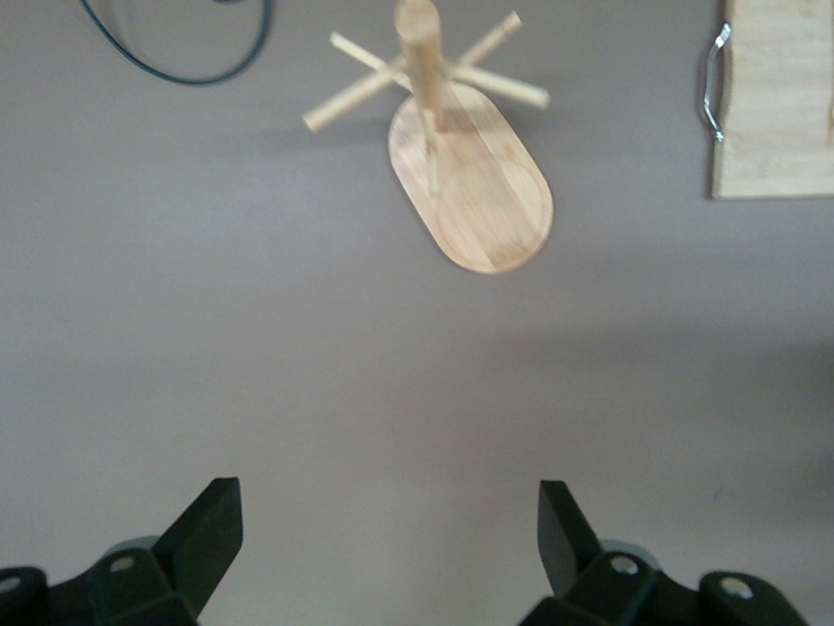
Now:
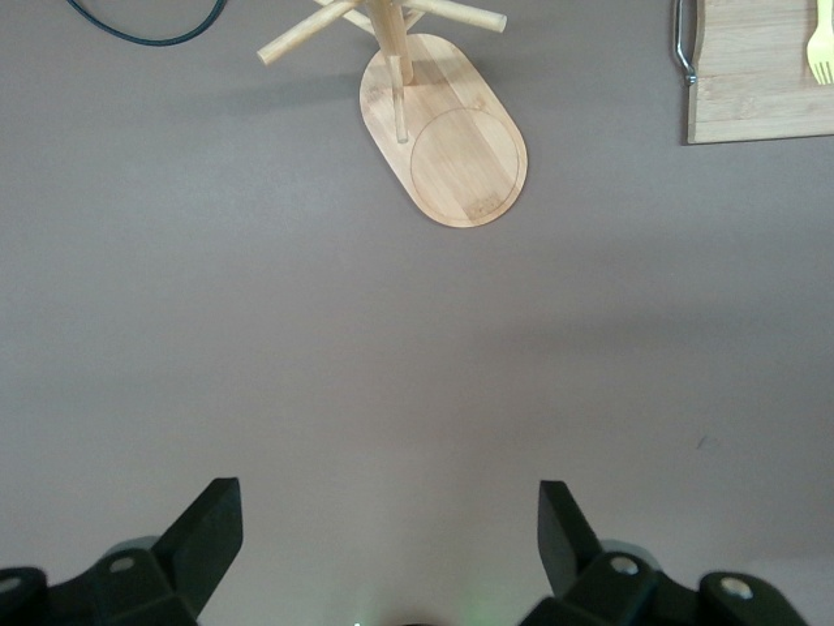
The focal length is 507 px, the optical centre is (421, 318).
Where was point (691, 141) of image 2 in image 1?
[715, 195]
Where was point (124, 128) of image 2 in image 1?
[155, 162]
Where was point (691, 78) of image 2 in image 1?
[717, 136]
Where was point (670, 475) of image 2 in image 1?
[684, 525]
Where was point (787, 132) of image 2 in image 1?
[812, 191]
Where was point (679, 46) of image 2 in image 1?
[706, 103]
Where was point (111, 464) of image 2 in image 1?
[123, 492]
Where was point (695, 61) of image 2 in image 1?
[721, 119]
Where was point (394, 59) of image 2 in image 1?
[430, 115]
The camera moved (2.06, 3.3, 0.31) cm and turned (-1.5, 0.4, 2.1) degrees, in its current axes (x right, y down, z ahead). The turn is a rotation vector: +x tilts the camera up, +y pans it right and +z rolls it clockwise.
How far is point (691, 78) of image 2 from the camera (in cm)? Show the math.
Same point in image 1: (717, 136)
Lens distortion: small
Corrected for the turn = (717, 136) rotated by (1.5, -0.4, -2.1) degrees = (708, 111)
Shift in y = 111 - 78 = 33 px
Pixels from centre = 111 - 318 = -207 px
Depth = (focal length * move down - pixels from centre * move ahead) / shift = (507 * 3.3 - (-207) * 0.31) / 33 = (1673.1 - (-64.17)) / 33 = 1737.27 / 33 = 52.6 cm
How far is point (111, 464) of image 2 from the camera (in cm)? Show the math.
Same point in image 1: (123, 492)
Lens distortion: small
Corrected for the turn = (123, 492) rotated by (1.5, -0.4, -2.1) degrees = (127, 489)
Shift in y = 489 - 464 = 25 px
Pixels from centre = 489 - 318 = 171 px
Depth = (focal length * move down - pixels from centre * move ahead) / shift = (507 * 3.3 - 171 * 0.31) / 25 = (1673.1 - 53.01) / 25 = 1620.09 / 25 = 64.8 cm
